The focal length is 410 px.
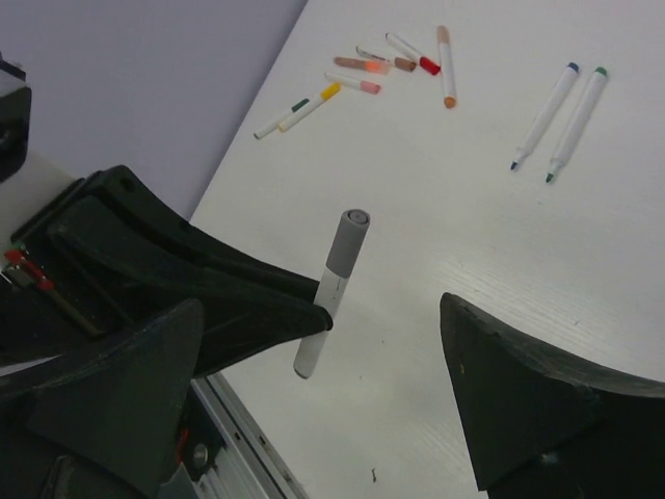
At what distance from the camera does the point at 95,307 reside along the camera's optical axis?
0.17 m

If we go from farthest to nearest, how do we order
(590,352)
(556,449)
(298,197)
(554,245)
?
(298,197) > (554,245) > (590,352) > (556,449)

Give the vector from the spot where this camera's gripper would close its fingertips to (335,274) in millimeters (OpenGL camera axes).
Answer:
(6, 9, -43)

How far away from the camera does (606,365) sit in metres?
0.29

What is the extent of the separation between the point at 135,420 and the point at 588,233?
0.35m

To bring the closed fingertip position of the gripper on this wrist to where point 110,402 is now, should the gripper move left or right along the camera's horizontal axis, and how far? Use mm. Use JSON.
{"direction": "left", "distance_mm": 43}

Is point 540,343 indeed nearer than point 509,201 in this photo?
Yes

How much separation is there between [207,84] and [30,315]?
0.64 metres

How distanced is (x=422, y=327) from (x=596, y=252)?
162mm

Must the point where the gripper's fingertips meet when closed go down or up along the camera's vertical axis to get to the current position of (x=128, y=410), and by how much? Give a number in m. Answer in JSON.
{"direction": "down", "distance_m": 0.018}

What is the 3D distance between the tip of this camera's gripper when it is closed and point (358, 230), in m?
0.05

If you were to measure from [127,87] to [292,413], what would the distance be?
0.56 meters

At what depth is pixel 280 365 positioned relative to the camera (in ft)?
1.65

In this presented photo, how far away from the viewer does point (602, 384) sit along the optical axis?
0.07 metres

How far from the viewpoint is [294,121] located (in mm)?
653

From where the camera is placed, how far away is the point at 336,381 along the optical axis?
0.44 meters

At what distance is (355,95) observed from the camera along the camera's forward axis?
58.0 cm

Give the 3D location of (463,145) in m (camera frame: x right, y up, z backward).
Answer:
(0.138, 0.114, -0.435)

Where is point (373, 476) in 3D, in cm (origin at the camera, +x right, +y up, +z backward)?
(3.6, -20.9, -37.9)

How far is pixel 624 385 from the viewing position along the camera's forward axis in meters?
0.07

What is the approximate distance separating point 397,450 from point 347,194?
29.9cm

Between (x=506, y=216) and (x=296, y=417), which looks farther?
(x=296, y=417)

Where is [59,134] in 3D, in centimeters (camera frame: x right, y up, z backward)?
(-41.9, 18.0, -61.9)

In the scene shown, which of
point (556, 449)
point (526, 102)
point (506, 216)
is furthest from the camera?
point (526, 102)

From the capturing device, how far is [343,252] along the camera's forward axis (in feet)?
0.61

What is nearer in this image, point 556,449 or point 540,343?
point 556,449

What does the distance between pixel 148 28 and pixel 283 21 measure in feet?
0.80
